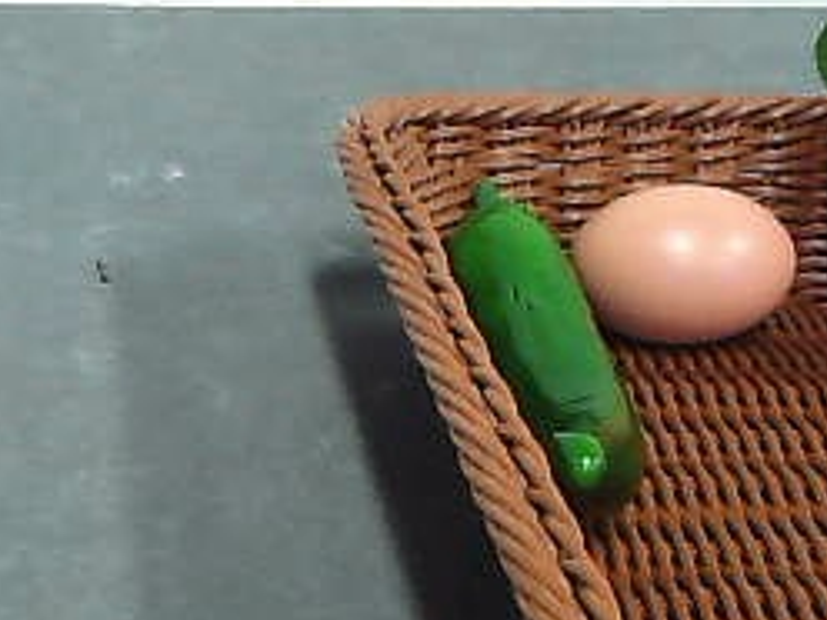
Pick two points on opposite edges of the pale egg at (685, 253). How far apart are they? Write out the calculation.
Actual size ≈ 4.7 cm
Opposite edges: (685, 185), (685, 345)
Size in the image = 345 - 185 = 160 px
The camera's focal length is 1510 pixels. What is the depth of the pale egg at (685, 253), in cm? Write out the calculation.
Distance = focal length * actual size / size in the image = 1510 * 4.7 / 160 = 44.4 cm
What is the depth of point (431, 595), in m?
0.358
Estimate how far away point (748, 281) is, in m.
0.432
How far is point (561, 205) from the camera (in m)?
0.476
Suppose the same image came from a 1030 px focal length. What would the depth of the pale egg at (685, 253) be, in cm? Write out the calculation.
Distance = focal length * actual size / size in the image = 1030 * 4.7 / 160 = 30.3 cm
